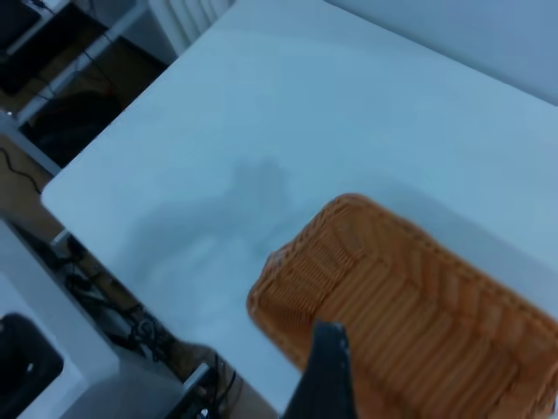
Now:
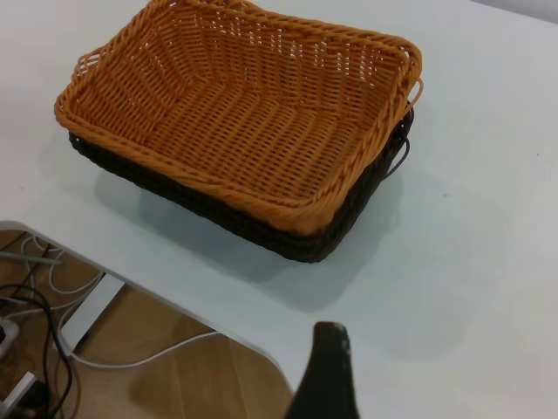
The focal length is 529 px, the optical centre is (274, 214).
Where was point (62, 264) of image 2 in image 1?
hidden
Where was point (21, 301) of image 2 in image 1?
hidden
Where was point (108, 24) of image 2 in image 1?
[296, 153]
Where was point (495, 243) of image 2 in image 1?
out of view
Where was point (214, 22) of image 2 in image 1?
[386, 225]
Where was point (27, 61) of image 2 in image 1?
[227, 185]
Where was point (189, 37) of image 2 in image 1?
[363, 226]
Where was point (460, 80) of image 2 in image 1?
out of view
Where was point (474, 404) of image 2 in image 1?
out of view
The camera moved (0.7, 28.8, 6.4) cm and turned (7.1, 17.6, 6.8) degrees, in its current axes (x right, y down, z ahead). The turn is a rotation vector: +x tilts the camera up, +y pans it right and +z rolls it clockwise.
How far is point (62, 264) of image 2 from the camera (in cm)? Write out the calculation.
In image 1: hidden, so can't triangulate
Depth ≈ 162.2 cm
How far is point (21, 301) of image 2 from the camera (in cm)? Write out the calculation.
In image 1: hidden, so can't triangulate
Depth ≈ 156.2 cm
